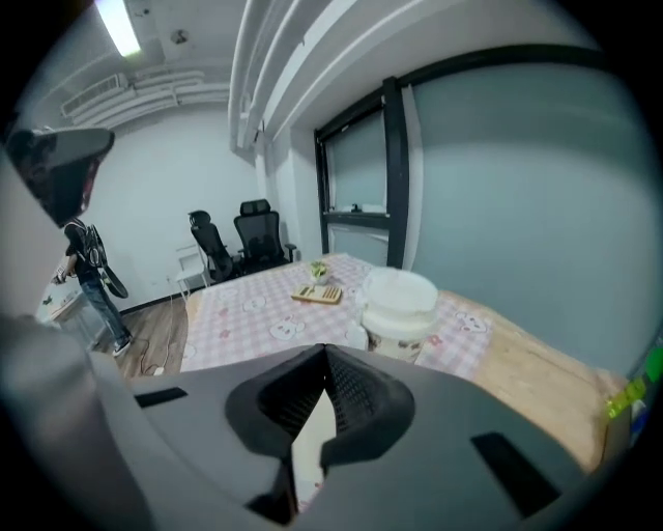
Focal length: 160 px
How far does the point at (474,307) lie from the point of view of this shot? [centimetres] 35.7cm
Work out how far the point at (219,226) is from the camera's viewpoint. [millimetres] 1897mm
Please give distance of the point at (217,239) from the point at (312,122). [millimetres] 1455mm
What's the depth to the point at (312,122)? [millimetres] 1110mm
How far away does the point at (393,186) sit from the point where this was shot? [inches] 32.0in
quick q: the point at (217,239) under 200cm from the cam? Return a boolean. true
